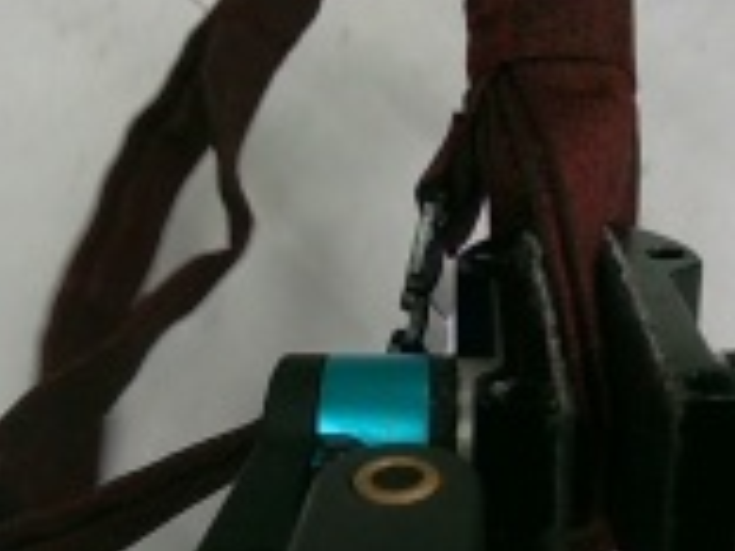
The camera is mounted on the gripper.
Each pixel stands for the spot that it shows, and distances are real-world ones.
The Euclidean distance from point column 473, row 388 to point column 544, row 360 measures 6 millimeters.
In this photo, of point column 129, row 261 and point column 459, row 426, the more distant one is point column 129, row 261.
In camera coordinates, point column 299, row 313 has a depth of 181 millimeters.
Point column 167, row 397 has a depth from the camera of 174 millimeters.
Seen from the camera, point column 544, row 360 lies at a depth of 86 millimeters.
